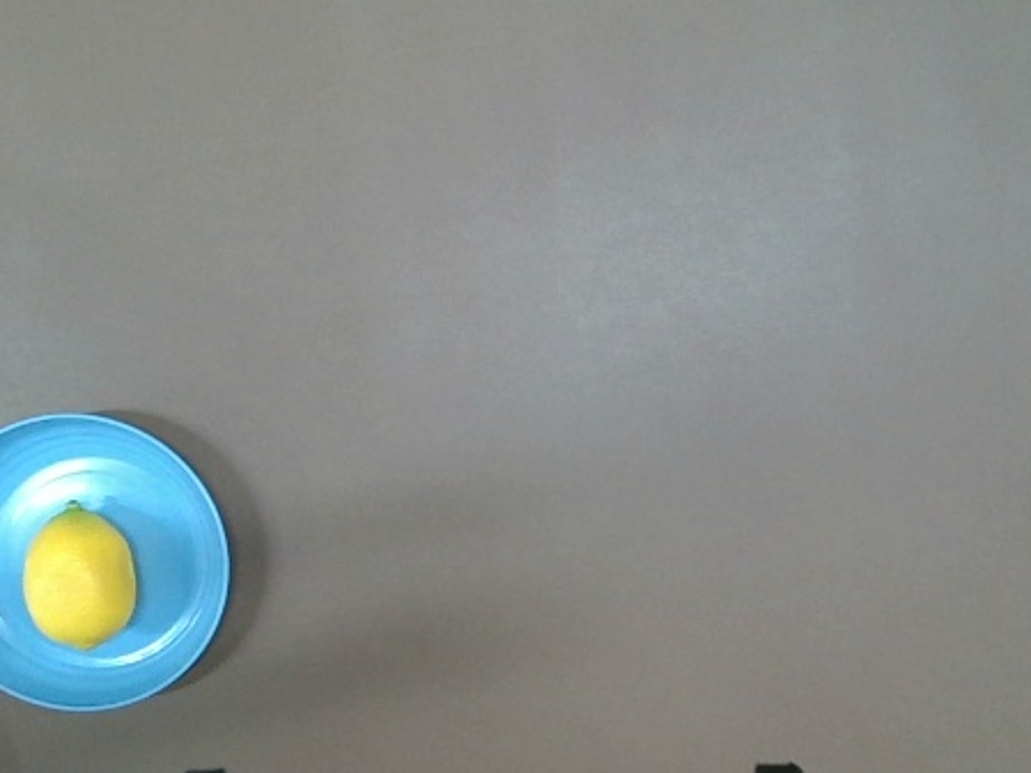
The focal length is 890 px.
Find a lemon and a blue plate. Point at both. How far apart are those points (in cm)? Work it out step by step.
Lemon: at (76, 567), depth ≈ 54.5 cm
Blue plate: at (40, 464), depth ≈ 59.0 cm
Offset in the image plane ≈ 8.0 cm
Depth offset = 59.0 - 54.5 = 4.5 cm
Straight-line distance = √(offset in the image plane² + depth offset²) = √(8.0² + 4.5²) = 9.2 cm
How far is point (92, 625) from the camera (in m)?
0.558
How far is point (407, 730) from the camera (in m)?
0.622
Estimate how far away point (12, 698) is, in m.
0.613
